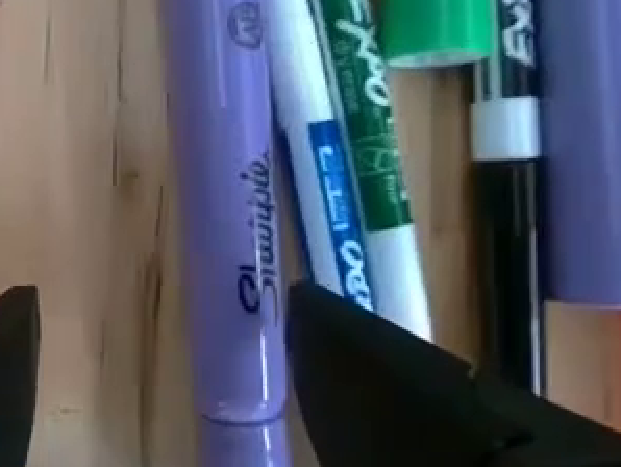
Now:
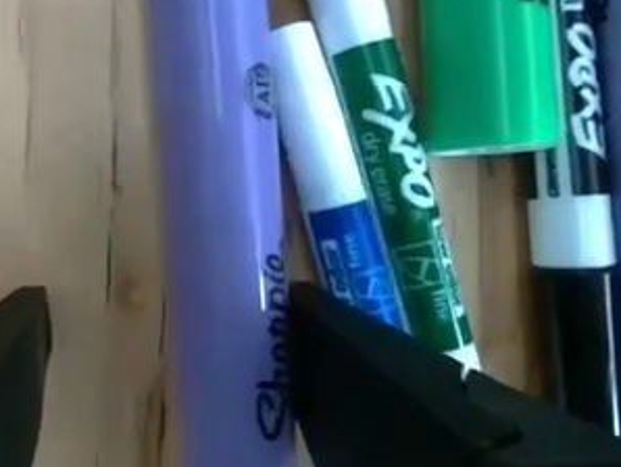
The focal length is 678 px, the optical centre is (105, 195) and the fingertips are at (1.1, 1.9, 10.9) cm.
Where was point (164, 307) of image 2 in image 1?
[162, 197]
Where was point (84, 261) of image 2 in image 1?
[93, 154]
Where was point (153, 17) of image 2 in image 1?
out of view
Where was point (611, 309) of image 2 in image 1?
[534, 194]
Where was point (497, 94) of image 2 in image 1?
[438, 10]
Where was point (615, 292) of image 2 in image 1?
[538, 180]
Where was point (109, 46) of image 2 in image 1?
out of view
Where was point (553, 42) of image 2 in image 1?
out of view
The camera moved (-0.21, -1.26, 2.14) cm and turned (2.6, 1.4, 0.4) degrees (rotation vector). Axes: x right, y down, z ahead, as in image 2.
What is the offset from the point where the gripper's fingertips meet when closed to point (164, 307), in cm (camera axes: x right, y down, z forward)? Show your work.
Match in image 1: (162, 197)
Lens distortion: small
With the camera's turn undone = (162, 197) rotated by (-2.6, -1.4, -0.4) degrees = (146, 227)
Shift in y = 227 - 307 = -80 px
Pixels from centre = 227 - 195 = 32 px
Depth = (focal length · move down - pixels from centre · move ahead) / shift = (678 · (-1.26) - 32 · 2.14) / (-80) = (-854.28 - 68.48) / (-80) = -922.76 / (-80) = 11.5 cm
Right of the camera = (x - centre x) · depth / focal length = (164 - 105) · 11.5 / 678 = 1.0 cm
Down from the camera = (y - centre y) · depth / focal length = (307 - 195) · 11.5 / 678 = 1.9 cm
From the fingertips = (right, down, depth) - fingertips = (1.0, 1.9, 11.5) - (1.1, 1.9, 10.9) = (-0.1, 0.0, 0.6) cm
Is that point where the fingertips would close? maybe
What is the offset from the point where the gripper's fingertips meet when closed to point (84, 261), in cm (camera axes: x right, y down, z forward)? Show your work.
Match in image 1: (93, 154)
Lens distortion: small
With the camera's turn undone = (93, 154) rotated by (-2.6, -1.4, -0.4) degrees = (76, 185)
Shift in y = 185 - 261 = -76 px
Pixels from centre = 185 - 195 = -10 px
Depth = (focal length · move down - pixels from centre · move ahead) / shift = (678 · (-1.26) - (-10) · 2.14) / (-76) = (-854.28 - (-21.4)) / (-76) = -832.88 / (-76) = 11.0 cm
Right of the camera = (x - centre x) · depth / focal length = (84 - 105) · 11.0 / 678 = -0.3 cm
Down from the camera = (y - centre y) · depth / focal length = (261 - 195) · 11.0 / 678 = 1.1 cm
From the fingertips = (right, down, depth) - fingertips = (-0.3, 1.1, 11.0) - (1.1, 1.9, 10.9) = (-1.4, -0.8, 0.1) cm
Is that point where the fingertips would close? yes
